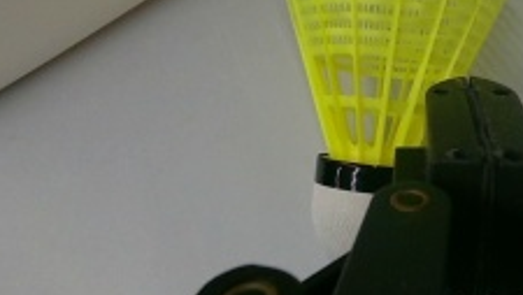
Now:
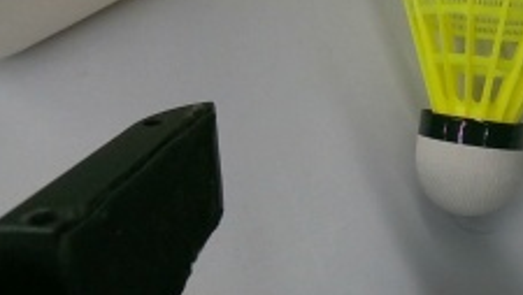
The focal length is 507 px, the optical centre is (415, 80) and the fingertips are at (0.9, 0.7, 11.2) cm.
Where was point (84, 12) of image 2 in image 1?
[8, 76]
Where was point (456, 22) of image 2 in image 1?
[345, 62]
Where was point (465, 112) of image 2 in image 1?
[360, 157]
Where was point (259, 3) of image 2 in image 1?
[182, 57]
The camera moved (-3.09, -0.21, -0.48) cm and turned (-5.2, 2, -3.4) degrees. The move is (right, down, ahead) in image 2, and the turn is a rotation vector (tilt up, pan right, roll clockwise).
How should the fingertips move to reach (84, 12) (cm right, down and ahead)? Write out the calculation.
Match in image 1: (8, 76)
Lens distortion: small
With the camera's turn undone = (8, 76) rotated by (5.2, -2, 3.4) degrees = (-23, 3)
Shift in x = -23 - 84 = -107 px
Pixels from centre = -23 - 415 = -438 px
Depth = (focal length * move right - pixels from centre * move ahead) / shift = (507 * (-3.09) - (-438) * (-0.48)) / (-107) = (-1566.63 - 210.24) / (-107) = -1776.87 / (-107) = 16.6 cm
Right of the camera = (x - centre x) * depth / focal length = (84 - 415) * 16.6 / 507 = -10.8 cm
Down from the camera = (y - centre y) * depth / focal length = (12 - 80) * 16.6 / 507 = -2.2 cm
Offset = (right, down, depth) - fingertips = (-10.8, -2.2, 16.6) - (0.9, 0.7, 11.2) = (-11.7, -2.9, 5.4) cm
Between the fingers? no
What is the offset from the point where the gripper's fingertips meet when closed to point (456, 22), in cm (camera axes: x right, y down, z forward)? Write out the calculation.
Match in image 1: (345, 62)
Lens distortion: small
With the camera's turn undone = (345, 62) rotated by (5.2, -2, 3.4) degrees = (329, 11)
Shift in x = 329 - 456 = -127 px
Pixels from centre = 329 - 415 = -86 px
Depth = (focal length * move right - pixels from centre * move ahead) / shift = (507 * (-3.09) - (-86) * (-0.48)) / (-127) = (-1566.63 - 41.28) / (-127) = -1607.91 / (-127) = 12.7 cm
Right of the camera = (x - centre x) * depth / focal length = (456 - 415) * 12.7 / 507 = 1.0 cm
Down from the camera = (y - centre y) * depth / focal length = (22 - 80) * 12.7 / 507 = -1.5 cm
Offset = (right, down, depth) - fingertips = (1.0, -1.5, 12.7) - (0.9, 0.7, 11.2) = (0.1, -2.2, 1.5) cm
Between the fingers? no
